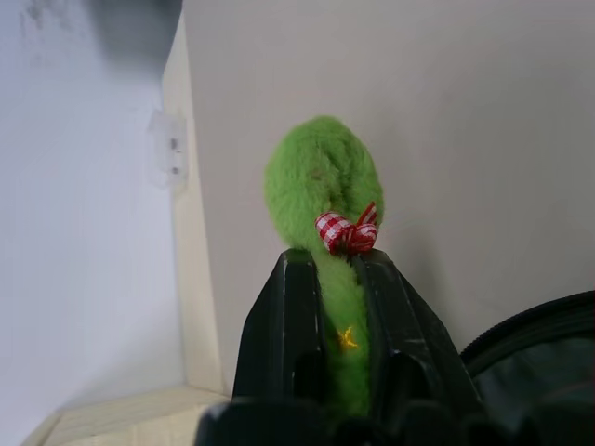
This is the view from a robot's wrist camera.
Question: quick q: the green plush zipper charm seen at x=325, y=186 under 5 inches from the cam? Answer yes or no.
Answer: yes

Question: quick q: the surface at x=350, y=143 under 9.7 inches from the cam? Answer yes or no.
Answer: yes

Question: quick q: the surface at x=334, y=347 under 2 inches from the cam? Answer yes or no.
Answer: no

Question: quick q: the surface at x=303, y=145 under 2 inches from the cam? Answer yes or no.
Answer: no

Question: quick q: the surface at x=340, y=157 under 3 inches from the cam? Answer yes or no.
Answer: no

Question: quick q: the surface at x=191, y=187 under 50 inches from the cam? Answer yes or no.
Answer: yes

